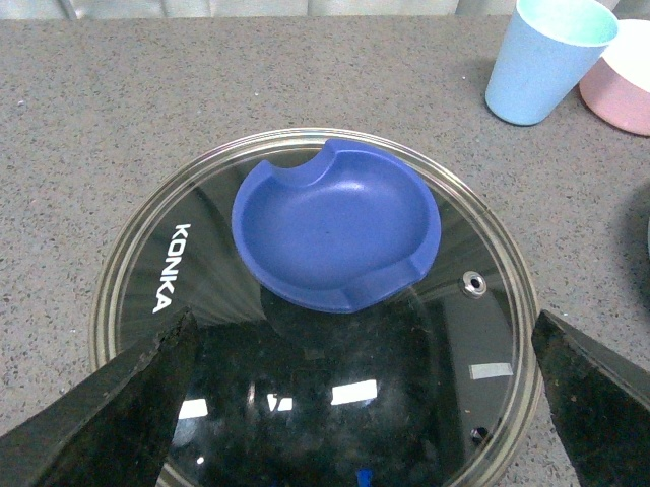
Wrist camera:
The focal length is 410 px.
Point (364,343) has a depth from the camera of 15.5 centimetres.
Between point (565,21) and point (46,234), the distance is 41.6 centimetres.
Comparing point (335,441) with point (82,336), the nearer to the camera is point (335,441).
The z-distance from the camera to point (46,234) is 25.5 centimetres.
